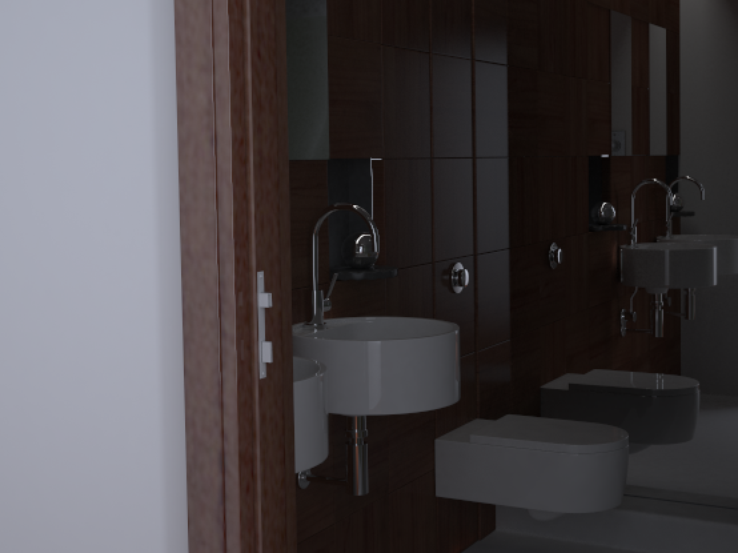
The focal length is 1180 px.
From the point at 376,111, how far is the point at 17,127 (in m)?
1.68

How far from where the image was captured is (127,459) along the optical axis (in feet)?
5.38

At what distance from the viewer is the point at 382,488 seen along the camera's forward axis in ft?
11.0

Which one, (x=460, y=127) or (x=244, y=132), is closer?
(x=244, y=132)

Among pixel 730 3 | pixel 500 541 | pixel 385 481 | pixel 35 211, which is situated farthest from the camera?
pixel 500 541

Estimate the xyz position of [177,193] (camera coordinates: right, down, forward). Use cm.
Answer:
(-25, -11, 156)

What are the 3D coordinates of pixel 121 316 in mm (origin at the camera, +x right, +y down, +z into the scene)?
(-341, 55, 1622)

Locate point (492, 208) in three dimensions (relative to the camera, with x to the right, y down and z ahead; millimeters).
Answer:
(414, -230, 3995)

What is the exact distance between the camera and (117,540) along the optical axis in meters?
1.66

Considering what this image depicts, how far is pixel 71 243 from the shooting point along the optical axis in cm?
165

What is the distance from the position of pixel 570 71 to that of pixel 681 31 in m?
0.38

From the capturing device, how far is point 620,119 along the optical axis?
3.93m

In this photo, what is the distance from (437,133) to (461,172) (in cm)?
22

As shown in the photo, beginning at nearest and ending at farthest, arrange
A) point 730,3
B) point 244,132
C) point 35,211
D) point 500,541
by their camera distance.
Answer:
point 244,132 < point 35,211 < point 730,3 < point 500,541

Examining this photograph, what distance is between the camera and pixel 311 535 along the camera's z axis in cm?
301

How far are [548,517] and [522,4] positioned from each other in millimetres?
1710

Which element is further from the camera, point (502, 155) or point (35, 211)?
point (502, 155)

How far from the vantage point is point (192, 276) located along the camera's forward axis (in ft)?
4.90

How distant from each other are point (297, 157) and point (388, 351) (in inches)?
22.4

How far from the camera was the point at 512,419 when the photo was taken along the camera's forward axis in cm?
381

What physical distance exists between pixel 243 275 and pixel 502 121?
270 cm

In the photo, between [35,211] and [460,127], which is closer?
[35,211]

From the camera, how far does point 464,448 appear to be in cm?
361
